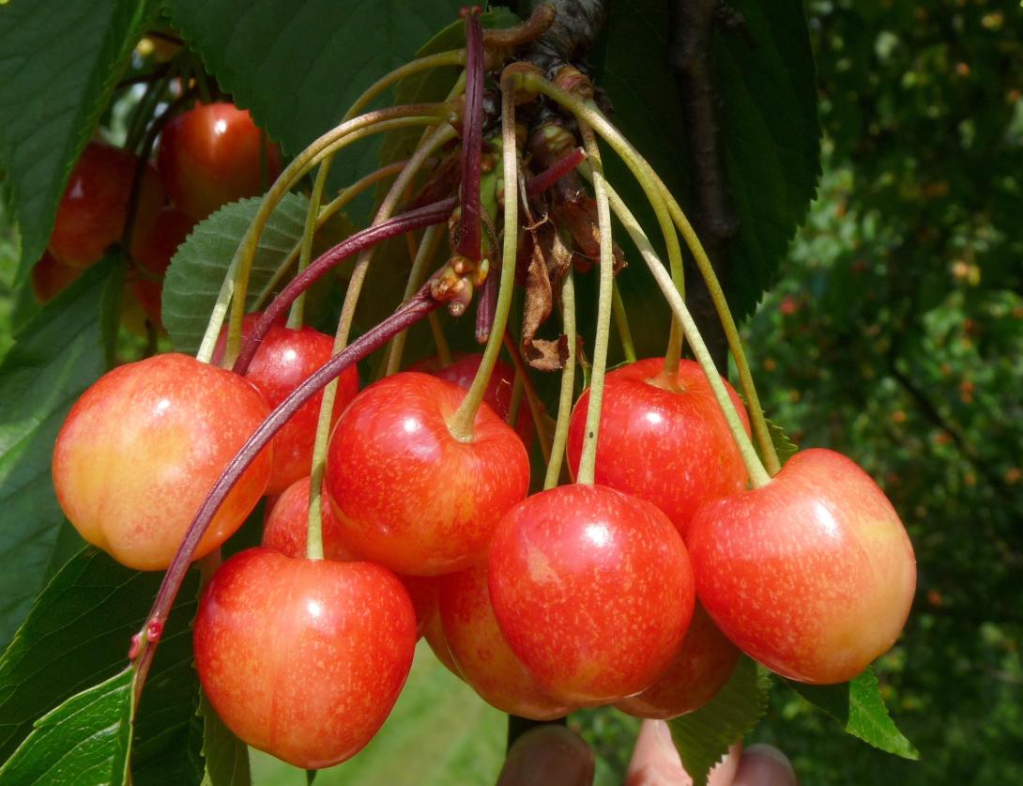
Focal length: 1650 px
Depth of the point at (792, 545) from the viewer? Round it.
It's roughly 16 cm from the lens.
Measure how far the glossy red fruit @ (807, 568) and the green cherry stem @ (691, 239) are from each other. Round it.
approx 4 cm
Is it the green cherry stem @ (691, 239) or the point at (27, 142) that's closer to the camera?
It's the green cherry stem @ (691, 239).
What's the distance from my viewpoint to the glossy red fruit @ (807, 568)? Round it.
Roughly 16 cm from the viewpoint.
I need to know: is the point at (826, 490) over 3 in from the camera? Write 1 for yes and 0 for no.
1
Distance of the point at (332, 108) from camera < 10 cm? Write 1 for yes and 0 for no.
0
